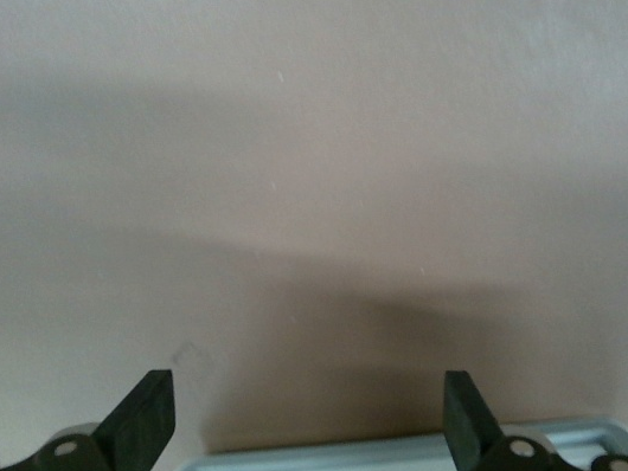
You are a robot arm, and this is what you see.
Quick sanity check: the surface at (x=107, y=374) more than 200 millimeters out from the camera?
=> Yes
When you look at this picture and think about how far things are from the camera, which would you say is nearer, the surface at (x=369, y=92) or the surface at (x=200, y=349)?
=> The surface at (x=369, y=92)
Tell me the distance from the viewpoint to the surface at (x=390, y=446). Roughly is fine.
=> 291 millimeters
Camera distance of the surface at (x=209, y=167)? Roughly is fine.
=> 249 millimeters
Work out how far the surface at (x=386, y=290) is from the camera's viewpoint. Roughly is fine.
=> 264 millimeters
